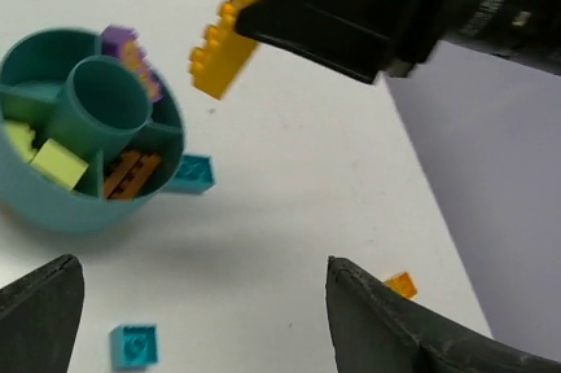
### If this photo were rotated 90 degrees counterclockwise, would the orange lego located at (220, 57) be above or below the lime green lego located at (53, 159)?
Above.

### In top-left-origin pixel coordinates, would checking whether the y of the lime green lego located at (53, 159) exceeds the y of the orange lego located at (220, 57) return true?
Yes.

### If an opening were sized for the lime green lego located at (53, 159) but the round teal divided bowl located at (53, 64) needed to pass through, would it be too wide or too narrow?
Too narrow.

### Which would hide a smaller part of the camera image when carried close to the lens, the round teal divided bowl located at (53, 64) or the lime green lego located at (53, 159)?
The lime green lego.

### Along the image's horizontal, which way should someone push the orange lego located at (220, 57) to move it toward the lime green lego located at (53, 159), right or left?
Left.

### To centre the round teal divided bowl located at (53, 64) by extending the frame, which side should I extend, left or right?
Left.

